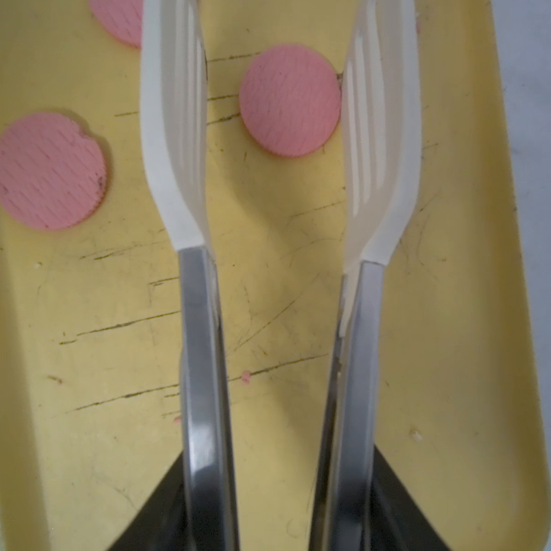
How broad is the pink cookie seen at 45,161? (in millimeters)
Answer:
43 millimeters
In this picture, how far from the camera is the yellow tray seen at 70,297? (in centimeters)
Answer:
12.2 centimeters
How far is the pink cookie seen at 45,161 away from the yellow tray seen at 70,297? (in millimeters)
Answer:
49 millimeters
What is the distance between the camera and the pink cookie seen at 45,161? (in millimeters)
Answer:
118 millimeters
